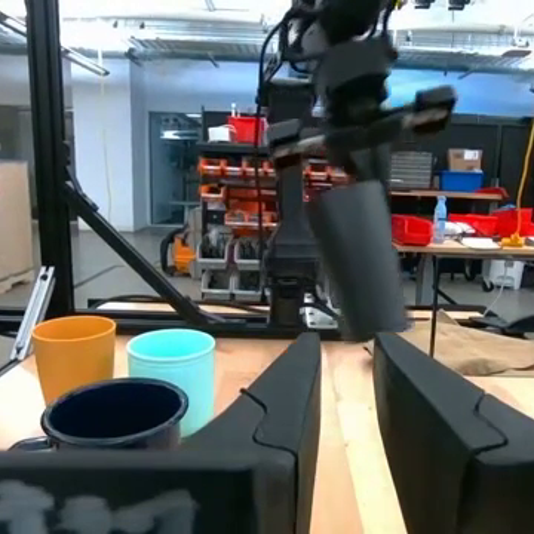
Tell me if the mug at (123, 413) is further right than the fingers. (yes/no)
no
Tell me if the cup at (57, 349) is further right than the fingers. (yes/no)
no
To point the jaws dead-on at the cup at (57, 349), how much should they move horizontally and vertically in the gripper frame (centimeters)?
left: 23.4 cm, down: 16.9 cm
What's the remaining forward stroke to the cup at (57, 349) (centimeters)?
29.0 cm
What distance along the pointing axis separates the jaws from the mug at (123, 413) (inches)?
9.0 in
